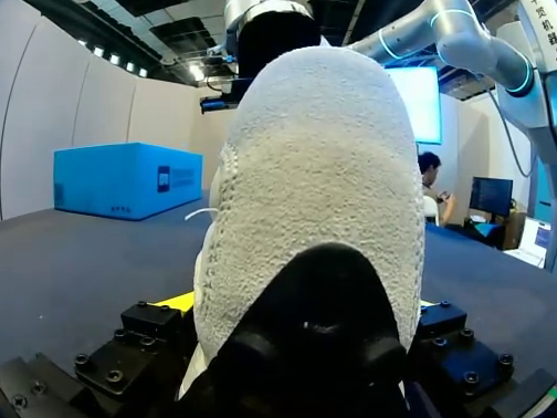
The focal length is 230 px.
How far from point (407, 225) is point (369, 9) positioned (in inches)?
199.09

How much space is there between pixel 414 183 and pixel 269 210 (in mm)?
44

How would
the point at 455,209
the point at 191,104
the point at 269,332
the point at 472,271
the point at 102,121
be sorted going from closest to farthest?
1. the point at 269,332
2. the point at 472,271
3. the point at 102,121
4. the point at 455,209
5. the point at 191,104

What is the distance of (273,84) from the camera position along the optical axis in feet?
0.221

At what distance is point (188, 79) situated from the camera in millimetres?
4860

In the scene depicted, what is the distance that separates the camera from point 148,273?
0.619 ft

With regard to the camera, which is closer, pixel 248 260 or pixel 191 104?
pixel 248 260

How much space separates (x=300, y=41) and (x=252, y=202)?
164 mm

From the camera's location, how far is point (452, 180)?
198.3cm

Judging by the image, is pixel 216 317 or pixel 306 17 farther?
pixel 306 17

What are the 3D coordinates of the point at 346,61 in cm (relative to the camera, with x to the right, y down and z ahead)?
(2.2, -5.1, 6.6)

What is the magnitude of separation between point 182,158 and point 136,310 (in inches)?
21.72

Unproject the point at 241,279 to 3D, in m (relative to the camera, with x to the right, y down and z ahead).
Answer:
(-0.010, 0.019, 0.059)

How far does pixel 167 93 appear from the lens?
225.7 centimetres

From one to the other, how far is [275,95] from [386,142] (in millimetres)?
37

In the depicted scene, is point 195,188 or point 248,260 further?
point 195,188

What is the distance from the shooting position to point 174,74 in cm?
467.3

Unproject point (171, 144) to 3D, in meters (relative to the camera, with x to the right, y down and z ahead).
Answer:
(-1.257, -0.742, 2.462)

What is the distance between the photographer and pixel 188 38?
3.740 meters

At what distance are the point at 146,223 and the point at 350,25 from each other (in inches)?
215.01

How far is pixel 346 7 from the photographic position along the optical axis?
3168mm

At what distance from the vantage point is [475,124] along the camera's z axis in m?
1.912

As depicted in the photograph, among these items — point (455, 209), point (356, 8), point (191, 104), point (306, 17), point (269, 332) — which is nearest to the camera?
point (269, 332)
